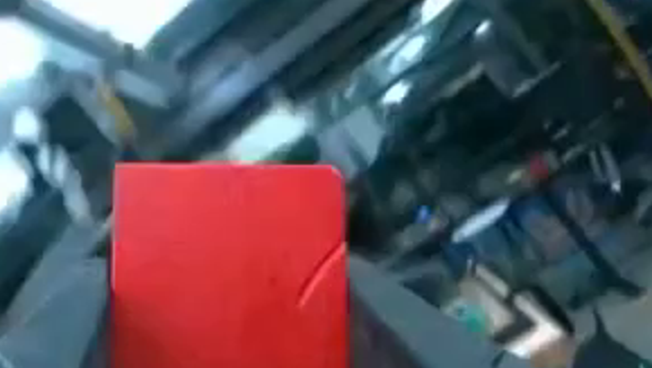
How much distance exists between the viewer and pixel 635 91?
180.89 inches

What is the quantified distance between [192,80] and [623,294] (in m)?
2.747

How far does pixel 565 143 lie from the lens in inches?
181.06

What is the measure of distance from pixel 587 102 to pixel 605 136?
0.216m

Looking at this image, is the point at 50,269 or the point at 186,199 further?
the point at 50,269

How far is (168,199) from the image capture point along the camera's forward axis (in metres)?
0.094

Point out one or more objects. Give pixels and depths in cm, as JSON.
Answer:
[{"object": "red cube", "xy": [228, 274], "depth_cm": 9.4}]

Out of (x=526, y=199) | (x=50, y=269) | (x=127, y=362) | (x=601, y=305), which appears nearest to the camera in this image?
(x=127, y=362)

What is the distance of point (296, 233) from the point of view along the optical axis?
0.097 m

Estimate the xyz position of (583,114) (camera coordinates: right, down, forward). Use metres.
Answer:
(1.427, -0.405, 4.599)

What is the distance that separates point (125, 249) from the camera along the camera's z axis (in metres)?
0.091

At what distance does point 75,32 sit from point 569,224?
305.9 centimetres

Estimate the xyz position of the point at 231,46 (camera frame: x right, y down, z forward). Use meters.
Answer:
(-0.625, -0.895, 4.735)

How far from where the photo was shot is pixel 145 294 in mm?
91

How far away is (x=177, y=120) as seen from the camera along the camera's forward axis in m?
4.761

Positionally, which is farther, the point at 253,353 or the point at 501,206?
the point at 501,206

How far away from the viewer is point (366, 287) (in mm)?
97
